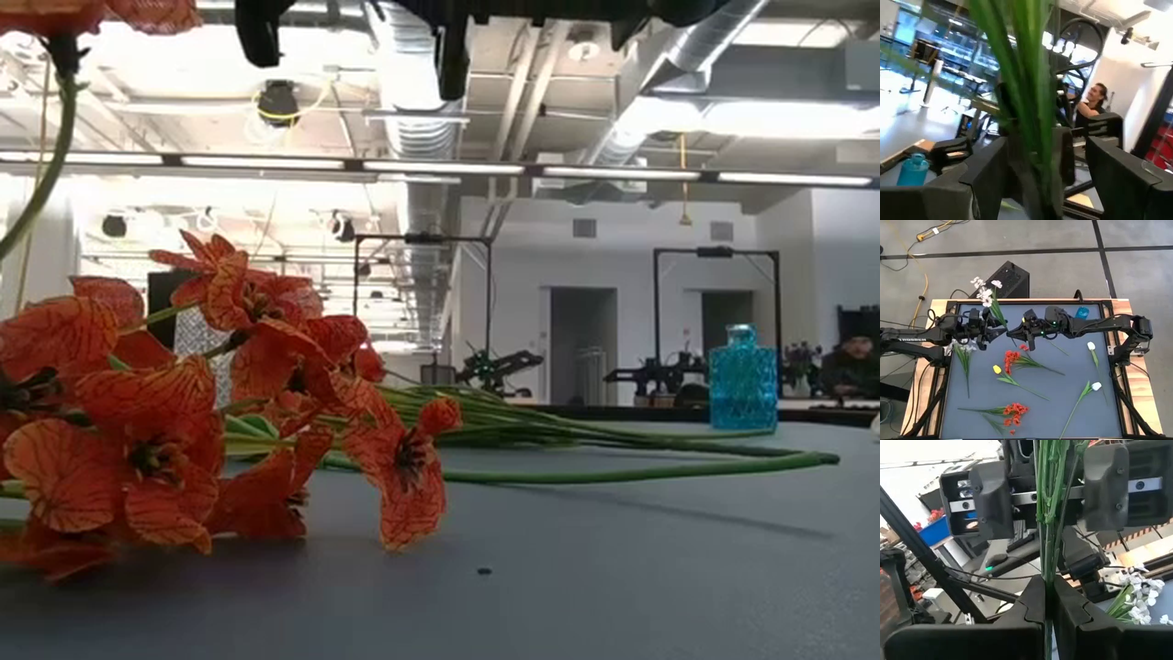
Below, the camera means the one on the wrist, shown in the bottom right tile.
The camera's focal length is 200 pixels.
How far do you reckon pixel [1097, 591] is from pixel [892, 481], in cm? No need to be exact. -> About 417 cm, straight-line.
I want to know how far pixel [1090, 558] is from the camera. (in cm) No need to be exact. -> 46 cm.
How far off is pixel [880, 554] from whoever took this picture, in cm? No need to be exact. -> The depth is 68 cm.
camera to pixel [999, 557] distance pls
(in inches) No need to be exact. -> Depth: 37 in.
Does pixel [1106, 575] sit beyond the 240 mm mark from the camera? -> Yes.
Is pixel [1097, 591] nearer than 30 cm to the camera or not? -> No.
